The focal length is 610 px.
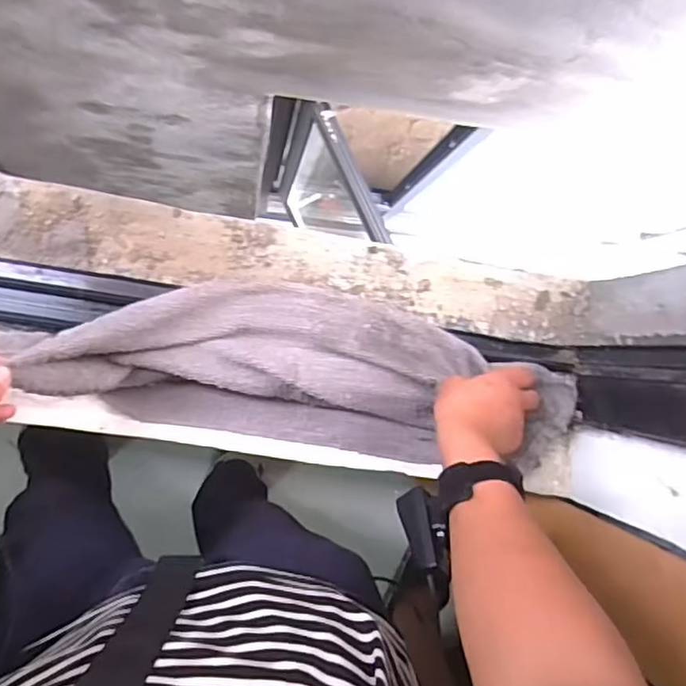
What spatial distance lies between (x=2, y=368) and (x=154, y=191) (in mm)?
2054

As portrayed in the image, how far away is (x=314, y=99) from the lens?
5.184ft

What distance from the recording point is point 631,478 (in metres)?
0.588

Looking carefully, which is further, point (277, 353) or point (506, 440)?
point (277, 353)

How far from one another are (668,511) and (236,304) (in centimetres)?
43.9

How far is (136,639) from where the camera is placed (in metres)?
0.376

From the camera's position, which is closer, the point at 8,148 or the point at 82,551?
the point at 82,551

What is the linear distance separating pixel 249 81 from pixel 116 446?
0.897 metres

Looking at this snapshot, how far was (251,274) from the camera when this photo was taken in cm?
65.8

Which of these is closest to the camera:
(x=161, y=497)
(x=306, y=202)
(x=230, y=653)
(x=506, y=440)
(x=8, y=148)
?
(x=230, y=653)

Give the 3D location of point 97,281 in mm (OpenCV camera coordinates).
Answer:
(-245, -62, 608)

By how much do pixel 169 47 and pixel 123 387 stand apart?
1.003 meters

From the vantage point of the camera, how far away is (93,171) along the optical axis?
2.229m

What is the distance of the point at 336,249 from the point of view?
0.672m

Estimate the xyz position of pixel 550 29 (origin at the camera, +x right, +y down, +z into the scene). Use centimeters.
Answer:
(39.1, -58.9, 114.6)

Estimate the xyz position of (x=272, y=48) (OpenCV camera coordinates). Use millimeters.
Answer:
(-152, -632, 1303)

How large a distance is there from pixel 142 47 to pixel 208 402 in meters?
1.049

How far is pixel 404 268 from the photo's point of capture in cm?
68.4

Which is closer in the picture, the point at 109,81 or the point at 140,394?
the point at 140,394

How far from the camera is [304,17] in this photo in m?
1.181

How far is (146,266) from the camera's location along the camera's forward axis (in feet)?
2.111

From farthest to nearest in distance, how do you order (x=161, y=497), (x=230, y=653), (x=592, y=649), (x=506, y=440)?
(x=161, y=497) > (x=506, y=440) > (x=230, y=653) > (x=592, y=649)

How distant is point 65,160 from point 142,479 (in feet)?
4.555
